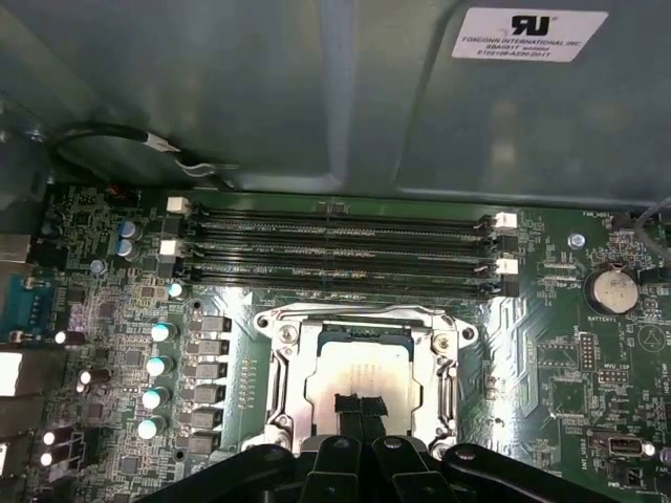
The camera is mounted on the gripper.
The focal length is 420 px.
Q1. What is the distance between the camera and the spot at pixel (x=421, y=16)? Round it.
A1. ~9 cm

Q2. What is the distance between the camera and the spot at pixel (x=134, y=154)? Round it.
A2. ~18 cm

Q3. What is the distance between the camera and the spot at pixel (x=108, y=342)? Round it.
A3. ~19 cm

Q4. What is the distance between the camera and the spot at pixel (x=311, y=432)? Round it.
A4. ~18 cm

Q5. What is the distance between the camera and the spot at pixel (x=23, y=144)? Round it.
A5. ~16 cm

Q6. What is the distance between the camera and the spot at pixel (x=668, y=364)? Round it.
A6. ~19 cm

